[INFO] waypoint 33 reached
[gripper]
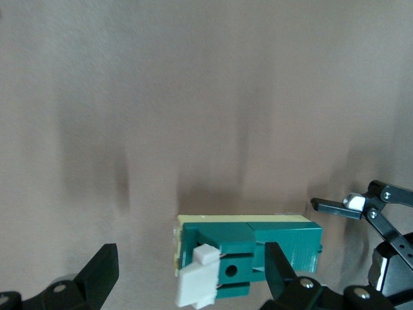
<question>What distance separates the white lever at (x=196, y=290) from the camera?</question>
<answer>5.9 inches</answer>
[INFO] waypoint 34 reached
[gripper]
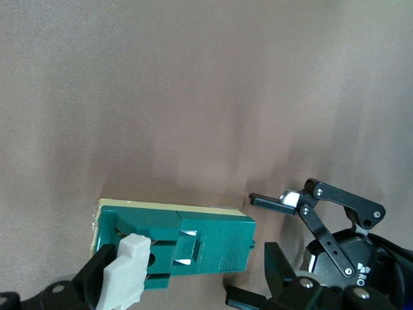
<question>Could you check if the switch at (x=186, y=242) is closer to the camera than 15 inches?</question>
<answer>Yep</answer>
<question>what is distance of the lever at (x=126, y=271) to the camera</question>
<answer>5.0 inches</answer>
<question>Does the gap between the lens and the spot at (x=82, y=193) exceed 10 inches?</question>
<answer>Nope</answer>
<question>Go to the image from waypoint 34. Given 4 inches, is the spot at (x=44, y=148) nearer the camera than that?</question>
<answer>Nope</answer>
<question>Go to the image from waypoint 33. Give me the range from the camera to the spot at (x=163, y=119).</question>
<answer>7.3 inches</answer>
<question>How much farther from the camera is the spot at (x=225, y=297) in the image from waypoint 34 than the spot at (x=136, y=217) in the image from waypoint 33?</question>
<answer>1.9 inches</answer>
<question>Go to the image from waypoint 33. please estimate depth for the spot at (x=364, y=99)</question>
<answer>9.5 inches</answer>
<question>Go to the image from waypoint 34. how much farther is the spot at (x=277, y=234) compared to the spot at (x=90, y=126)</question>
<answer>3.5 inches</answer>
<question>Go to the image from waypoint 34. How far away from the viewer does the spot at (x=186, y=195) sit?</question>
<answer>8.1 inches</answer>
